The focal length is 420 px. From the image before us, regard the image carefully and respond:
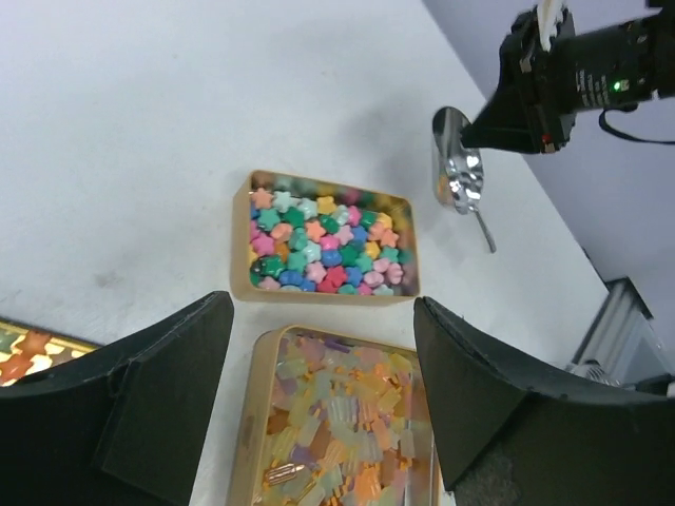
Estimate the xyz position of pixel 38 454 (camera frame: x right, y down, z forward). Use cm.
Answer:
(-4.2, 2.8, 5.8)

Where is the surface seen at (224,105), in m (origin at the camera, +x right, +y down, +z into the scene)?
(-0.118, -0.161, 0.437)

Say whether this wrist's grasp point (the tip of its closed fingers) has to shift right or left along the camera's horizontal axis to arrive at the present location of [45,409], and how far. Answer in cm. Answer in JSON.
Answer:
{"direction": "left", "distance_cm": 3.7}

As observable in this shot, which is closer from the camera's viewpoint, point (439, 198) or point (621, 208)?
point (439, 198)

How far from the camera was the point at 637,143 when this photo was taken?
2.002 ft

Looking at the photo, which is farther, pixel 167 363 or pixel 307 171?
pixel 307 171

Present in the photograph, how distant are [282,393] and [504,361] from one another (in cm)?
31.4

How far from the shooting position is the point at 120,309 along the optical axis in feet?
1.12

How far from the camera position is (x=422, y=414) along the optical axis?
0.43m

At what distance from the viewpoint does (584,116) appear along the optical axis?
63.8cm

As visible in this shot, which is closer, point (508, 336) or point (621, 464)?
point (621, 464)

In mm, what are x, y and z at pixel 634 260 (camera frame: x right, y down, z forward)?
(520, 6, 712)

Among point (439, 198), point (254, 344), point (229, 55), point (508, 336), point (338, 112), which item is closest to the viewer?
point (254, 344)

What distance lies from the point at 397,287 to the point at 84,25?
0.40 m

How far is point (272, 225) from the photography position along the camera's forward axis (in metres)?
0.41

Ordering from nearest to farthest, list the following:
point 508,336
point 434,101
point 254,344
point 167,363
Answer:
point 167,363
point 254,344
point 508,336
point 434,101

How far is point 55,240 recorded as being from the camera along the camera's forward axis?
33.1 cm

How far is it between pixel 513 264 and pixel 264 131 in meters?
0.40

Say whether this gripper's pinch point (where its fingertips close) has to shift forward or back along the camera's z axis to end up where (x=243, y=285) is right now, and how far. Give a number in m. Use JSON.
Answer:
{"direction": "forward", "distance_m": 0.216}

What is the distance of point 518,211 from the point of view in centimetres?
64.1

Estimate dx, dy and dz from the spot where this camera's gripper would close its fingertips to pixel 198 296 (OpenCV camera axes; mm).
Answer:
(-119, 18, 226)

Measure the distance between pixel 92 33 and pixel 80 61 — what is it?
0.04 meters

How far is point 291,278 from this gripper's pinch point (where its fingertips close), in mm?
254

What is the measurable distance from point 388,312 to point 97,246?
29.9cm

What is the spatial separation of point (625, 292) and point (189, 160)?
751 millimetres

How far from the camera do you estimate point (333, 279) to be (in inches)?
16.95

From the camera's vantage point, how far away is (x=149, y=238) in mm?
367
